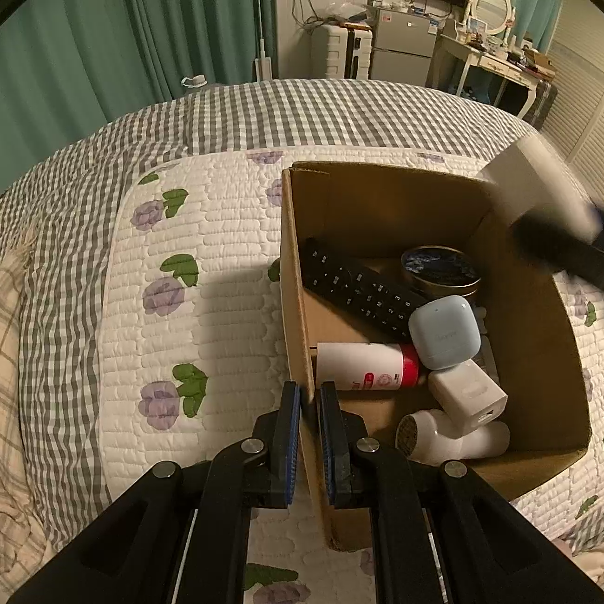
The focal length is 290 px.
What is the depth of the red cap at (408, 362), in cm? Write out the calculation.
True span ≈ 3.1 cm
Endpoints: (408, 343), (409, 386)
Apparent span = √((409 − 408)² + (386 − 343)²) = 43 px
Depth = focal length × true span / apparent span = 290 × 3.1 / 43 = 20.9 cm
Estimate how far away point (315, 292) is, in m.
0.247
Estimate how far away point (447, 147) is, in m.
0.347
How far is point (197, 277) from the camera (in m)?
0.250
